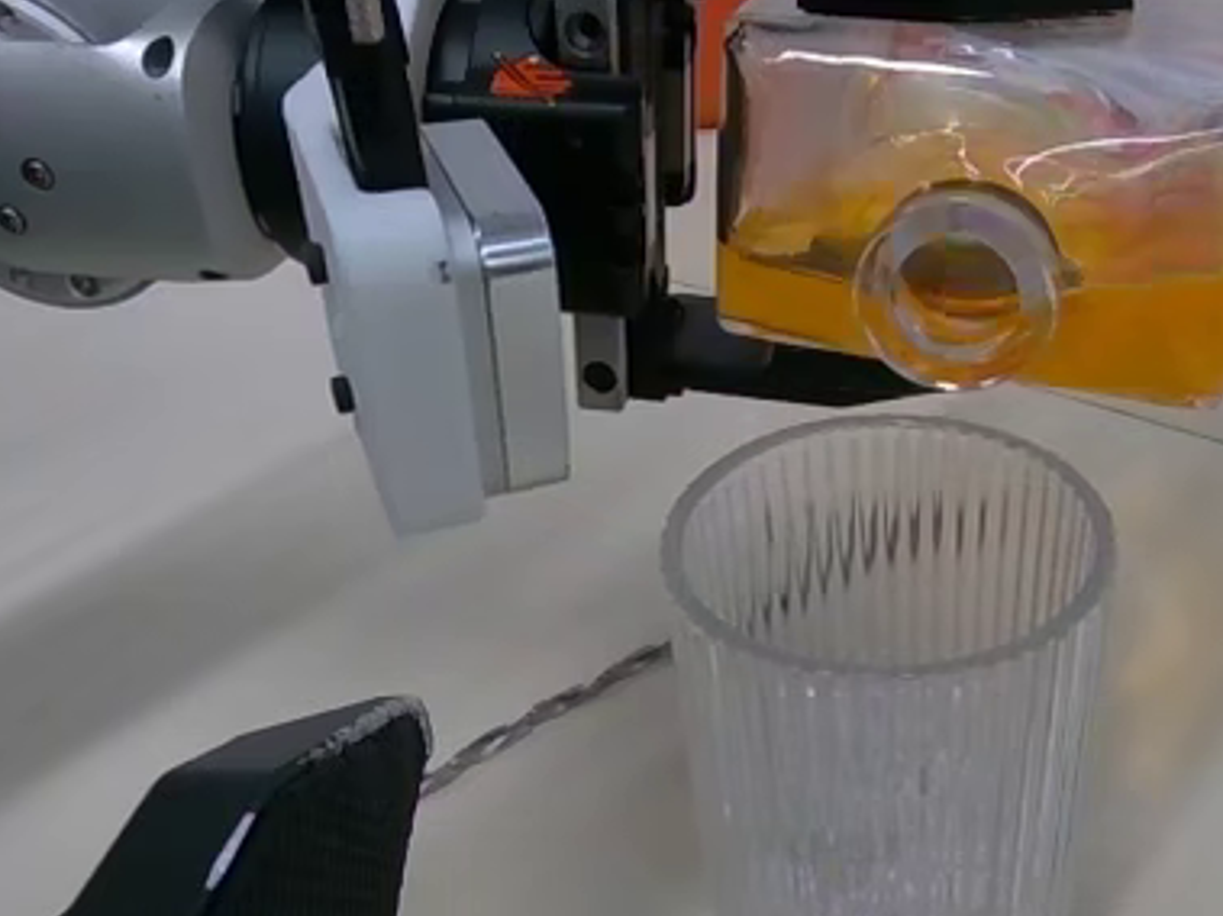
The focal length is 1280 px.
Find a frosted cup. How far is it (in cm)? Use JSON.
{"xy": [885, 582], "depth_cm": 22.7}
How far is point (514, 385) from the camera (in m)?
0.175
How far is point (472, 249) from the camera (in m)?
0.163
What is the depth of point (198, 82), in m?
0.200
